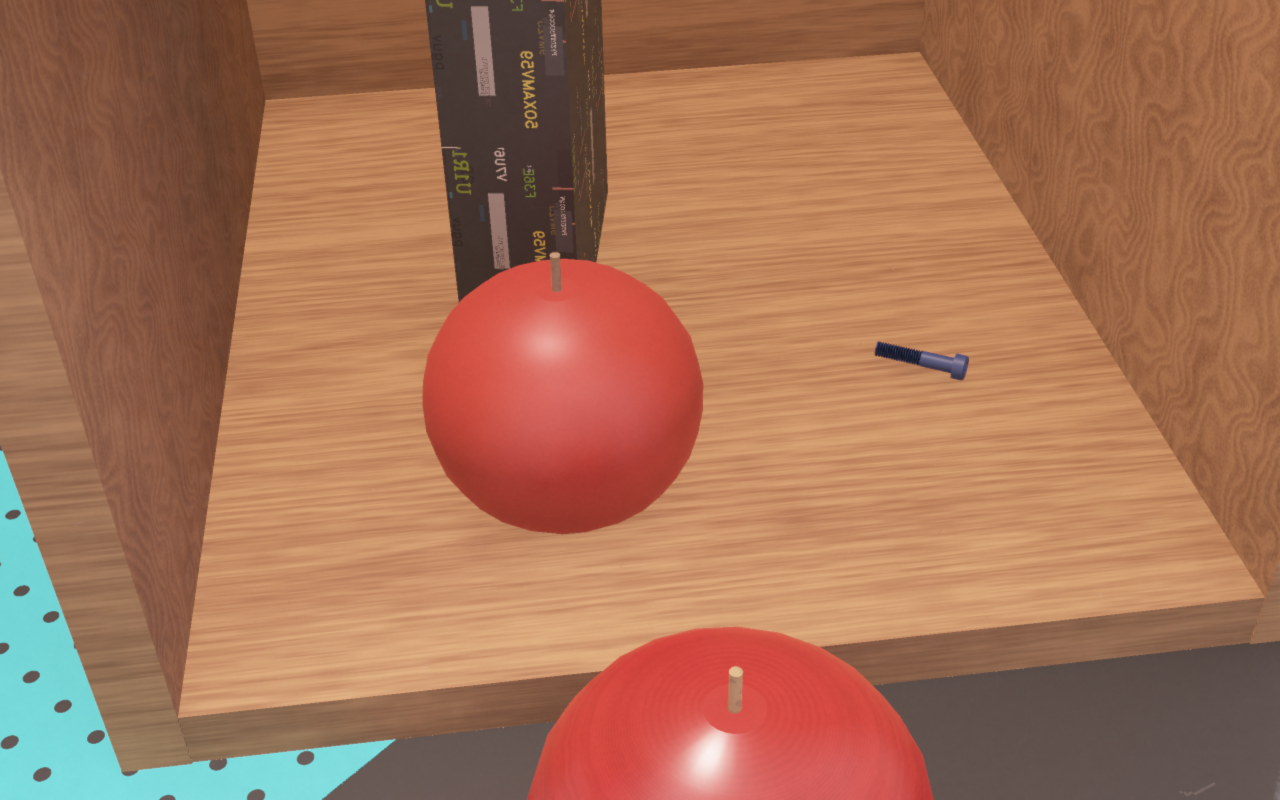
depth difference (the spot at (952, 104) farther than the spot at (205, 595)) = 0.204 meters
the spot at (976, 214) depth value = 0.524 meters
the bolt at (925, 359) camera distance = 0.450 meters
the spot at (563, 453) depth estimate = 0.359 meters
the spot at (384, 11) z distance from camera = 0.584 meters
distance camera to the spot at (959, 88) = 0.579 meters
